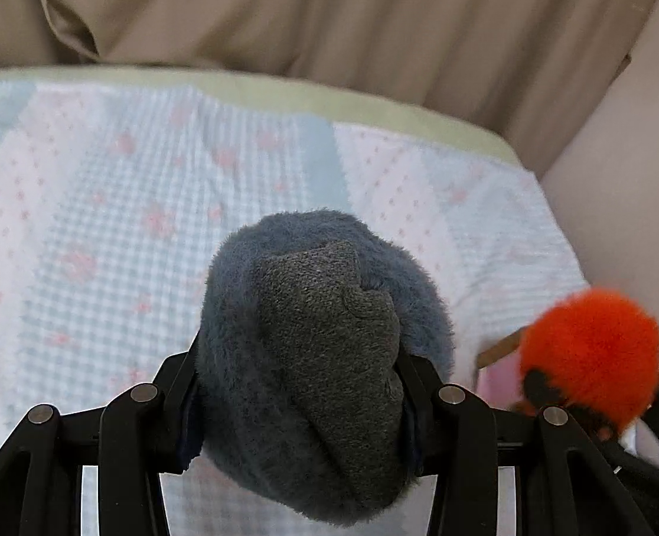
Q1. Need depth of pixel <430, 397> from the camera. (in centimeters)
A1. It's roughly 8.1 centimeters from the lens.

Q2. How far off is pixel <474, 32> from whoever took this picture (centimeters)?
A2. It's 66.8 centimeters away.

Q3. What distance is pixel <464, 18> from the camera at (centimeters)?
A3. Its depth is about 61.7 centimeters.

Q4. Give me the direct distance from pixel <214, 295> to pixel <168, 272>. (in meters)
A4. Around 0.340 meters.

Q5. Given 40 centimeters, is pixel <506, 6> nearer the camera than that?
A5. no

